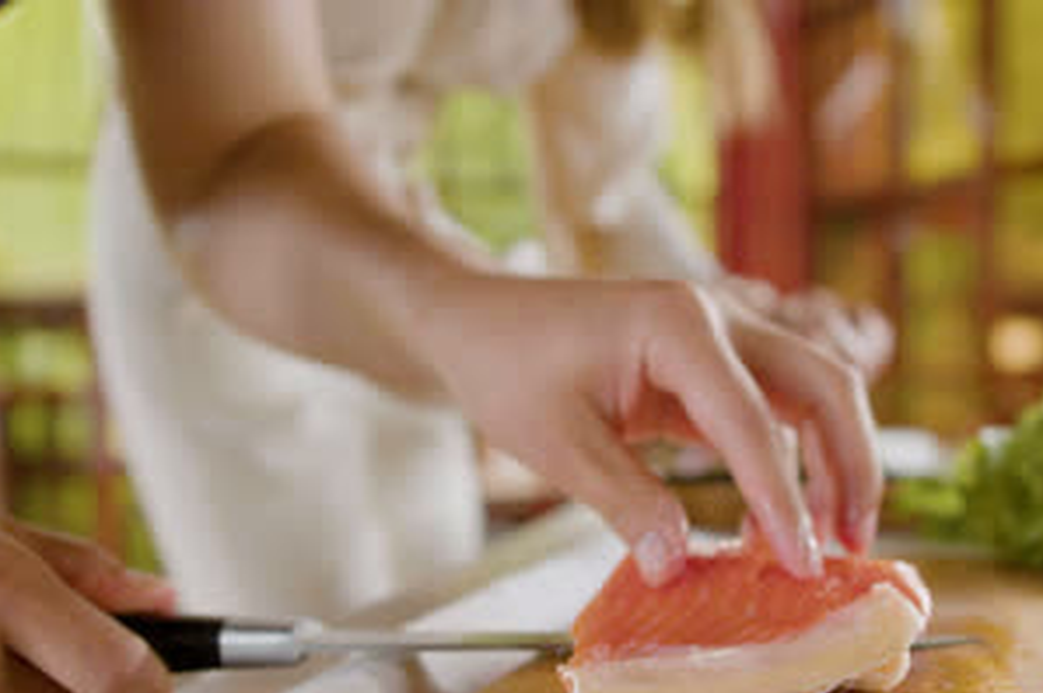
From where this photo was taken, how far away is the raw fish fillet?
0.587 m
